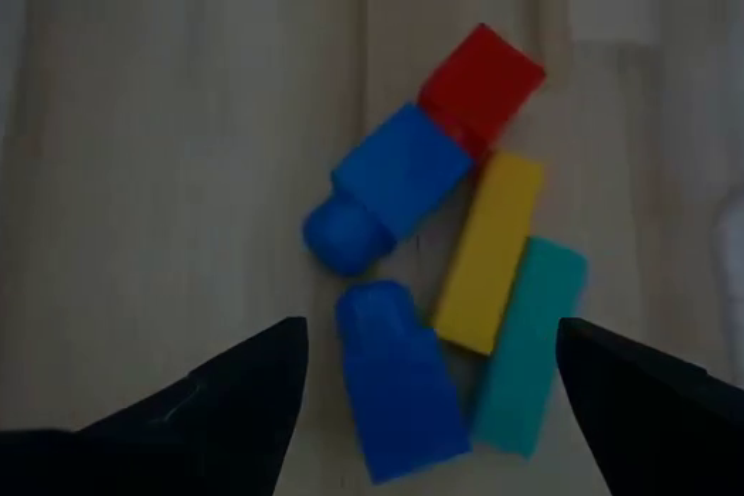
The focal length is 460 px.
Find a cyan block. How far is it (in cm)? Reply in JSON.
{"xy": [530, 347], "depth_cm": 16.2}
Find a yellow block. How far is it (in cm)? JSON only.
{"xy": [489, 254], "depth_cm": 16.6}
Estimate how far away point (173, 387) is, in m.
0.070
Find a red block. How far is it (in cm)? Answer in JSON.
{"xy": [482, 78], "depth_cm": 16.5}
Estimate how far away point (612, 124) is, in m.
0.199
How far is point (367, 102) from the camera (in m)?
0.190
